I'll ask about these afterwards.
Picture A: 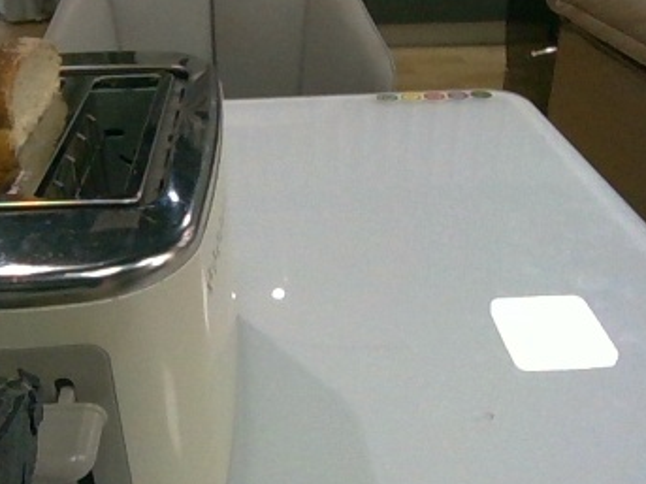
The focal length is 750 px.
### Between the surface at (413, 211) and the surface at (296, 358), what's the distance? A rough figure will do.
219 mm.

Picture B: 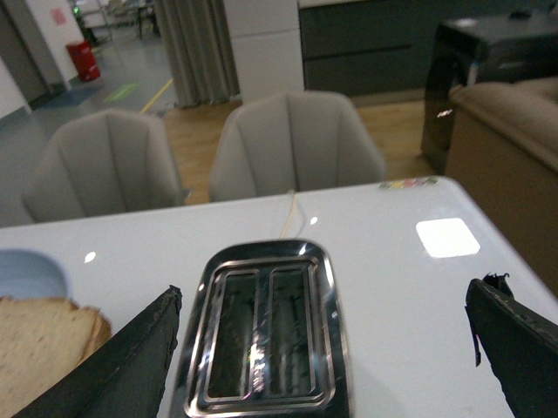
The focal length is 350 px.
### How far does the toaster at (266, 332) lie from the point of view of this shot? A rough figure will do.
331 mm.

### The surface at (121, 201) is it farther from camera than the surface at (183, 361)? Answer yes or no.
Yes.

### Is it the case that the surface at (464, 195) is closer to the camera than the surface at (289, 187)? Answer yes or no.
Yes.

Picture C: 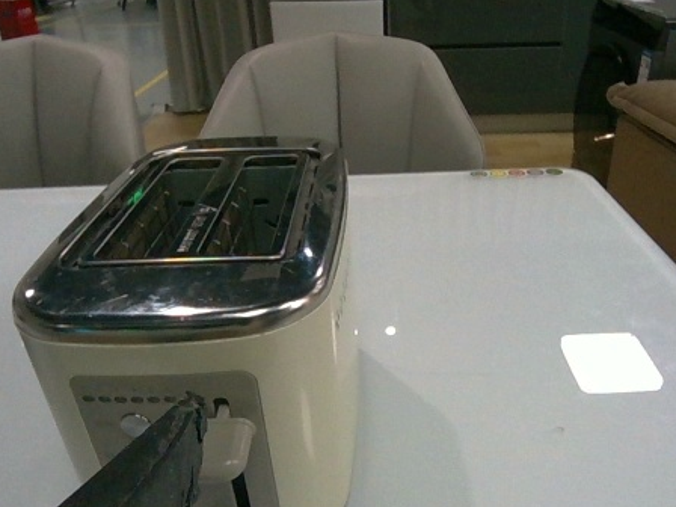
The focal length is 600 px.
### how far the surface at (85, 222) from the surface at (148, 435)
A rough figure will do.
281 mm.

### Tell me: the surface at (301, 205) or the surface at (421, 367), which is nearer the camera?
The surface at (301, 205).

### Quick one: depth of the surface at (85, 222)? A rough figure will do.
342 mm.

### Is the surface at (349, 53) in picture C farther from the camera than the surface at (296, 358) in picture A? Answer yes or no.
Yes.

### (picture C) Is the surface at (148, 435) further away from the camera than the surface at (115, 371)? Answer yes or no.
No.

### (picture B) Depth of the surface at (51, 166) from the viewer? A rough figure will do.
980 mm.

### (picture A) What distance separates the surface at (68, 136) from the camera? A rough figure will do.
350 mm.

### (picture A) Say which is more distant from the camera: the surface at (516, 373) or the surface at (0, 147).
The surface at (516, 373).

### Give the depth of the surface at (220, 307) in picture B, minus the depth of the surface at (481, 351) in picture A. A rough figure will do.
-152 mm.

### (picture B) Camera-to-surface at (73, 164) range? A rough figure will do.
1010 mm.

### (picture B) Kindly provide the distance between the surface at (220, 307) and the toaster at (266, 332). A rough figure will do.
59 mm.

